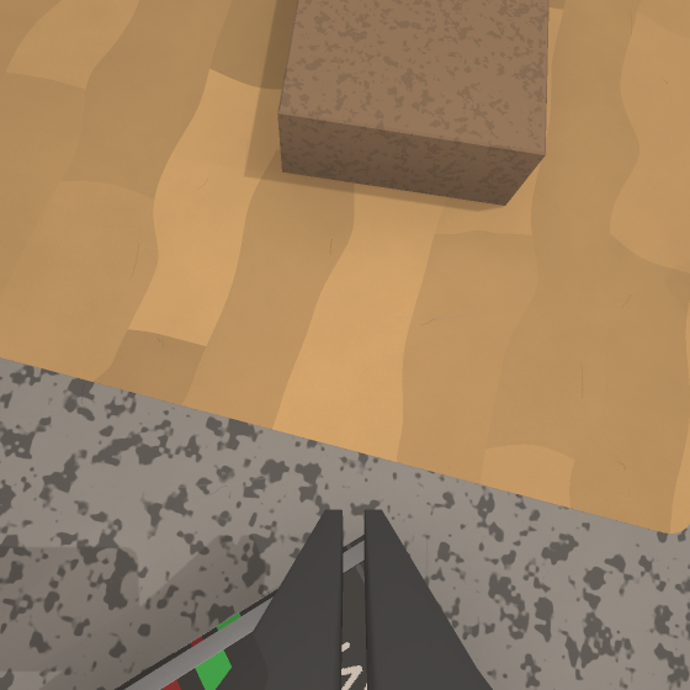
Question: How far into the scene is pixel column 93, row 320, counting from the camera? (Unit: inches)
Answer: 7.4 in

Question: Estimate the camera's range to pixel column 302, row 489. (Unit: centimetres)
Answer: 18.0 cm

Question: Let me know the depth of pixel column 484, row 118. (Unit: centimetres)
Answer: 17.7 cm

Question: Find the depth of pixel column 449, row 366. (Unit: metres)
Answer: 0.195 m

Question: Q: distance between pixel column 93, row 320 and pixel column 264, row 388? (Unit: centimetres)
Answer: 7.1 cm

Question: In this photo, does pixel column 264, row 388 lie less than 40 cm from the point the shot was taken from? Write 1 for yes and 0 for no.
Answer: 1

